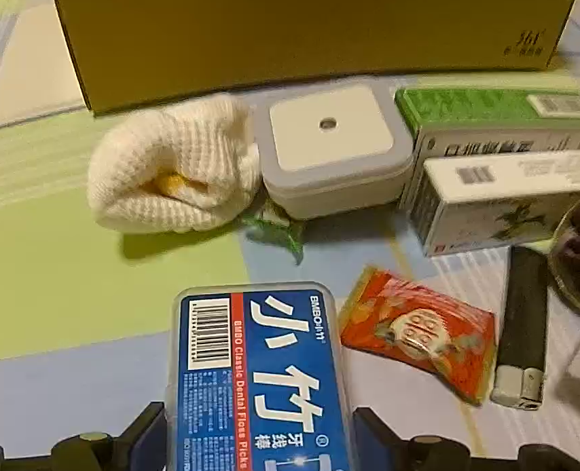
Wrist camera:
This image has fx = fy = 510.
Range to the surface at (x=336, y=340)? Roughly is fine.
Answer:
Approx. 6 inches.
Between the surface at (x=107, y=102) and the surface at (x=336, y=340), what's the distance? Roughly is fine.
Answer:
Approx. 8 inches.
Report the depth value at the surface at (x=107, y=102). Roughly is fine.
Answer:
Approx. 11 inches.
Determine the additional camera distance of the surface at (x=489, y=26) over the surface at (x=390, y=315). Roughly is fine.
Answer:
Approx. 4 inches.
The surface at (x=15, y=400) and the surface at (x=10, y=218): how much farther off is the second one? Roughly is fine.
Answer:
Approx. 2 inches.
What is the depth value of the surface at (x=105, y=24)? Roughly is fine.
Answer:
Approx. 10 inches.
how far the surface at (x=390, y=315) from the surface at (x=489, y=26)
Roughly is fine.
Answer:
Approx. 9 inches.
